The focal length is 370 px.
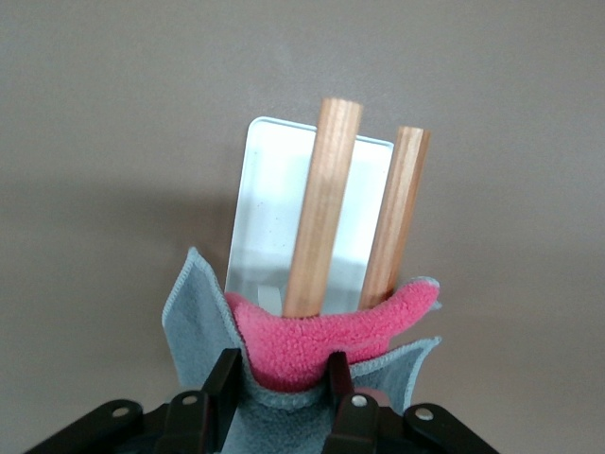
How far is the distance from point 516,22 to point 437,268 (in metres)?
0.181

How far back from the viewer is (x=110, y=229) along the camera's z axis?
0.244 metres

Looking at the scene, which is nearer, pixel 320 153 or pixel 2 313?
pixel 320 153

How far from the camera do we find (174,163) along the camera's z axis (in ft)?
0.790

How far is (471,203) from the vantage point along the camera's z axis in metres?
0.275

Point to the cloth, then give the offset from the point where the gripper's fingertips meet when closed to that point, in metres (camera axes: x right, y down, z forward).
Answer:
[313, 337], offset (0.013, -0.022, -0.024)

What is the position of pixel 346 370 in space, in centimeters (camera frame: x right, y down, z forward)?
(1.6, 5.4, 14.1)

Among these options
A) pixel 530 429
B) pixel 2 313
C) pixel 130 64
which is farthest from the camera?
pixel 530 429

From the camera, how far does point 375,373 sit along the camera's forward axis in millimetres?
164

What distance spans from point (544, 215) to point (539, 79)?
0.101 metres

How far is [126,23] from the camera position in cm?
22.0

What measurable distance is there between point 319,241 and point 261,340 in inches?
1.71

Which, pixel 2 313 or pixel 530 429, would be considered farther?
pixel 530 429

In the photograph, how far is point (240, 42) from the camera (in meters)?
0.231

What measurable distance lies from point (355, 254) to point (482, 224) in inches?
4.02

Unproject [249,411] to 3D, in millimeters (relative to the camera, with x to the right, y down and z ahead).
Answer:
(-22, 69, 139)

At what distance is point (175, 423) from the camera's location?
0.101 m

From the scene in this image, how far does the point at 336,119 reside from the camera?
13.8 centimetres
